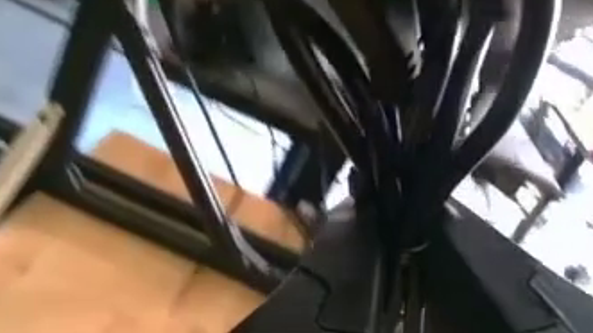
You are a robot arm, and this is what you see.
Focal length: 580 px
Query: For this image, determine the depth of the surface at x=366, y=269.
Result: It's about 7.4 cm away.
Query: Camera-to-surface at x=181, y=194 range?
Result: The surface at x=181, y=194 sits about 74.9 cm away.
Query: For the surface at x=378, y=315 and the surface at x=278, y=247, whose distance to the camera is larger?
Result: Probably the surface at x=278, y=247.
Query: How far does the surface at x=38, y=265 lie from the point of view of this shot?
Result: About 58.1 cm.
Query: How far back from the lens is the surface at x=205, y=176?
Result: About 63.2 cm.
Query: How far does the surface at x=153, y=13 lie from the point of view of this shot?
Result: The depth is 57.4 cm.
